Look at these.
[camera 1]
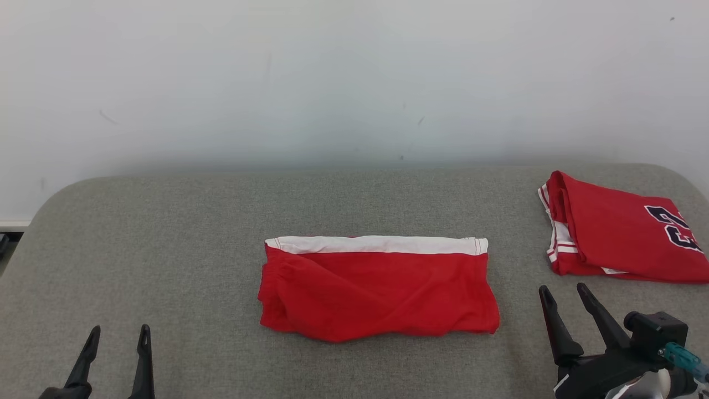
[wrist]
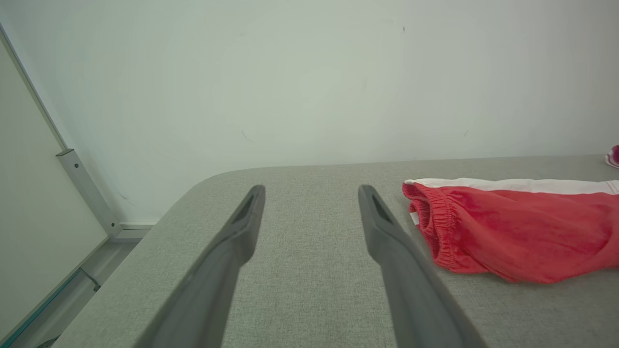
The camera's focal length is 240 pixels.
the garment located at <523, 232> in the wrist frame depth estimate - 0.214 m.
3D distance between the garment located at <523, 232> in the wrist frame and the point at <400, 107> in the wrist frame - 0.413 m.
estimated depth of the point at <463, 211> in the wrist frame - 0.224 m.
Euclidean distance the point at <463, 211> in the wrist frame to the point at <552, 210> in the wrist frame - 0.109 m.
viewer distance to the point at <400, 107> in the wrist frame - 0.556 m.
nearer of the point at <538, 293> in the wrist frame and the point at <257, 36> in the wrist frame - The point at <538, 293> in the wrist frame.
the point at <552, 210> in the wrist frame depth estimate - 0.235 m.
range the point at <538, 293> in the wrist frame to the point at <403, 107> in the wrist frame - 0.458 m.
